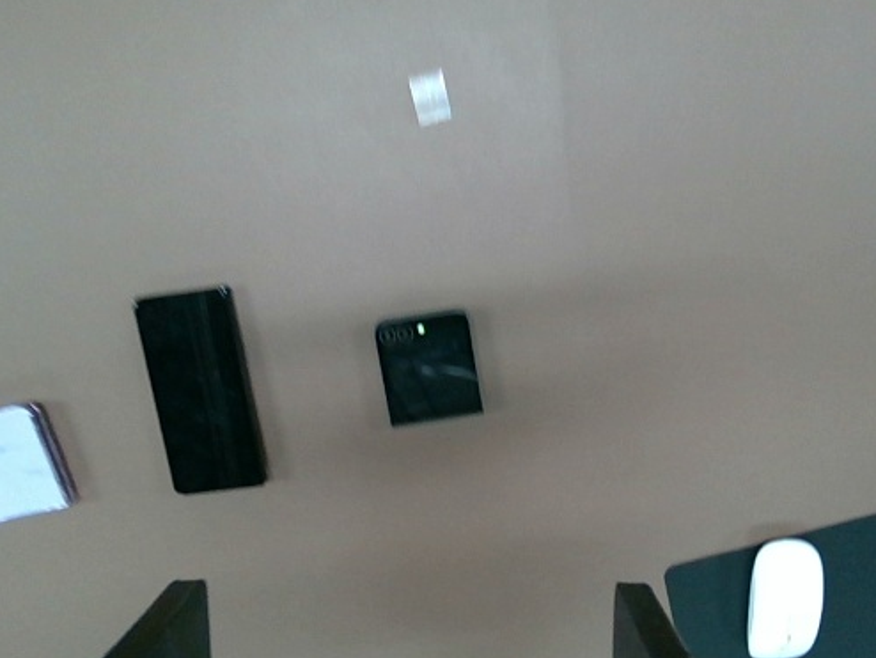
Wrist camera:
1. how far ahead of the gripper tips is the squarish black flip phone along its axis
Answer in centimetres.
Approximately 36.4 centimeters.
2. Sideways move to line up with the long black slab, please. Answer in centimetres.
Left by 18.2 centimeters.
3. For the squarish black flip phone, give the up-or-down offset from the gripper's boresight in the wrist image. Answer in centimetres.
Up by 0.7 centimeters.
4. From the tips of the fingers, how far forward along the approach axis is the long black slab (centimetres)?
Approximately 35.7 centimeters.
